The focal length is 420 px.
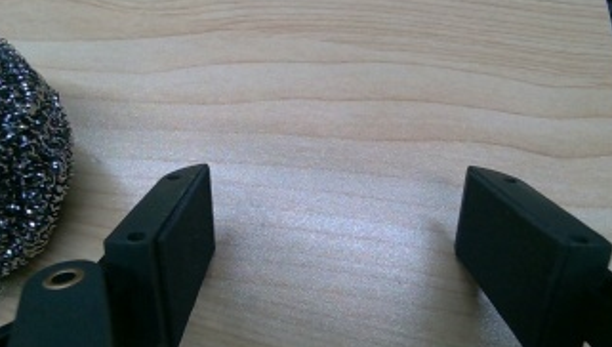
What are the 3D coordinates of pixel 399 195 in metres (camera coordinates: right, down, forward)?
(0.026, 0.006, 0.116)

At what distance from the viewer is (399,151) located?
123 mm

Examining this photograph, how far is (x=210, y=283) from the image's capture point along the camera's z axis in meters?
0.10

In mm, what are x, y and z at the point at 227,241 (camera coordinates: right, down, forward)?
(-21, 18, 109)

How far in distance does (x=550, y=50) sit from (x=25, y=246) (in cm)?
16.7

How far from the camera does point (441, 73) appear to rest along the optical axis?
13.8cm

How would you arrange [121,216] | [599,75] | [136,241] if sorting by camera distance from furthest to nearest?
[599,75] → [121,216] → [136,241]

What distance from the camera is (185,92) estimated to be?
0.13 meters

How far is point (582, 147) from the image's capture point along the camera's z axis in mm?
124

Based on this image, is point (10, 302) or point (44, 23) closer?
point (10, 302)

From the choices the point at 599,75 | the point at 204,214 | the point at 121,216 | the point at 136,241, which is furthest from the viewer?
the point at 599,75

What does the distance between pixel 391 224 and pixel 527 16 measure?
0.331 feet

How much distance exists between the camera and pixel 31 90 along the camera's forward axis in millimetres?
91

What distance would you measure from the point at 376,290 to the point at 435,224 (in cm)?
2.5

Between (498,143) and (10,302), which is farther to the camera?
(498,143)

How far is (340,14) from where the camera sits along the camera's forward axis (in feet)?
0.50

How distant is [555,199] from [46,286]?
0.400 feet

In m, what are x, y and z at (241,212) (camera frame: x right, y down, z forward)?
(-0.018, 0.011, 0.113)

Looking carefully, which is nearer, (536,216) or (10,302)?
(536,216)

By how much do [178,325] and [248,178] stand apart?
0.176 ft

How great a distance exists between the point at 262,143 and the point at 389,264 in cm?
5.0

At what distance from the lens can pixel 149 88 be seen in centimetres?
13.3

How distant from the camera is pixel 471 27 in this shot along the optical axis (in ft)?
0.49
